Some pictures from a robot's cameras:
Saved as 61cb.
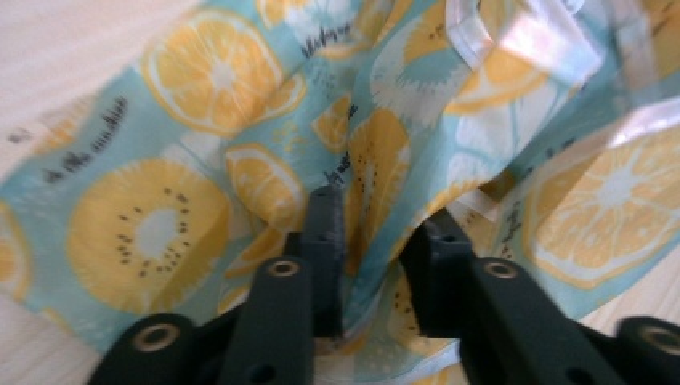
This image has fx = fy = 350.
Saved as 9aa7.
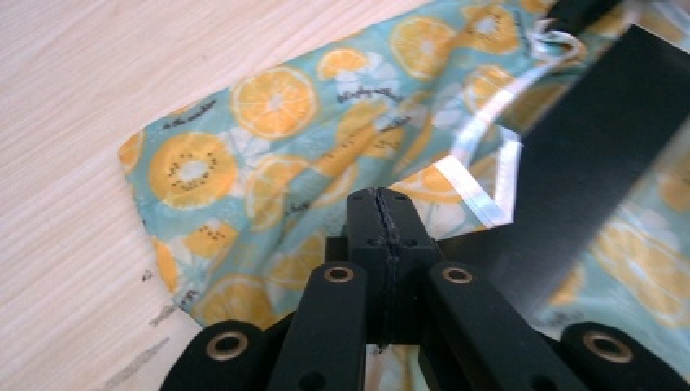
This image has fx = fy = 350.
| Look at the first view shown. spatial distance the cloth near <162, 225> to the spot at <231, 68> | 64 millimeters |
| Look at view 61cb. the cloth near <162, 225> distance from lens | 110 millimeters |
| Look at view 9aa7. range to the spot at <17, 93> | 248 millimeters |
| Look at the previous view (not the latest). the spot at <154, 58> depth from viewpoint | 114 millimeters |
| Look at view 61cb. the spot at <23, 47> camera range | 133 millimeters |
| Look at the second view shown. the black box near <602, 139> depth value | 162 millimeters |
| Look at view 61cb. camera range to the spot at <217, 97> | 128 millimeters |
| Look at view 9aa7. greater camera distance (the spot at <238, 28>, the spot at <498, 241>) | the spot at <238, 28> |
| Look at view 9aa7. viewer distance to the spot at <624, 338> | 58 millimeters |
